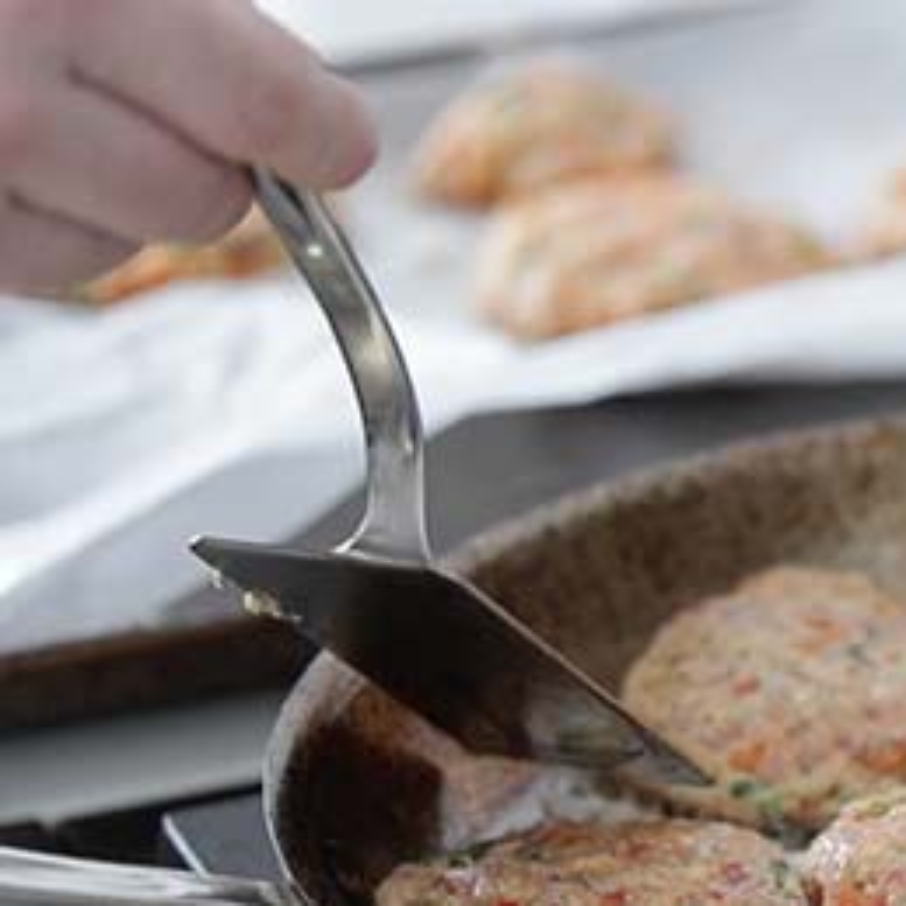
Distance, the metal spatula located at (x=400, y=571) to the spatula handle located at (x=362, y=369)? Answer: About 5.8 centimeters apart.
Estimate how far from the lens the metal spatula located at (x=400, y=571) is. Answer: I'd estimate 90.6 centimeters.
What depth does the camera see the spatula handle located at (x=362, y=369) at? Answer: Around 94.8 centimeters.
